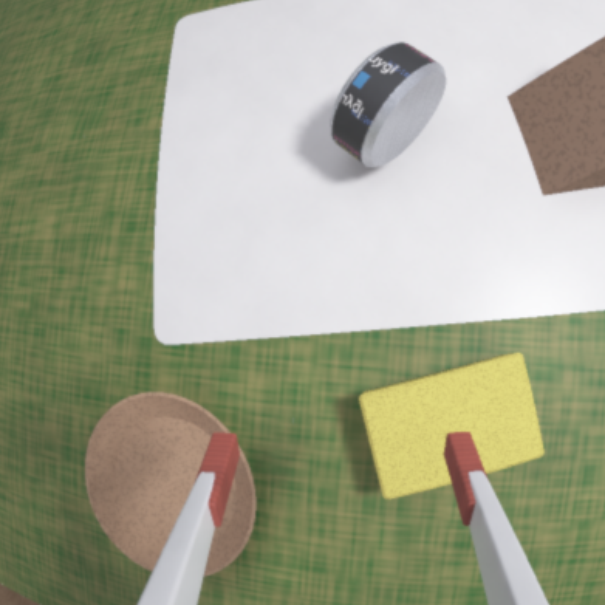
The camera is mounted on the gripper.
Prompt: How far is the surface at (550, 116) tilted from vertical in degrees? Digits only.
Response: 39

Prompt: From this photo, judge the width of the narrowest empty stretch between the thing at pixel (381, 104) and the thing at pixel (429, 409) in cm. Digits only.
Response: 13.9

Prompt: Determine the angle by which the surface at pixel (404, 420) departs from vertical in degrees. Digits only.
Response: 90

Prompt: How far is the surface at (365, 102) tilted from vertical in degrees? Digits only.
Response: 55

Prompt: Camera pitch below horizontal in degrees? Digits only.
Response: 77

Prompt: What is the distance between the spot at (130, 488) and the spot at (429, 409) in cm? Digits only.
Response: 23.3

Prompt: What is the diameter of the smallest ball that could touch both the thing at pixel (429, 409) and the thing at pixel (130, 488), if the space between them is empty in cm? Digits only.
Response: 8.2

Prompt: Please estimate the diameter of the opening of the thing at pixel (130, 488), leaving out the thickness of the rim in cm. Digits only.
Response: 13.6

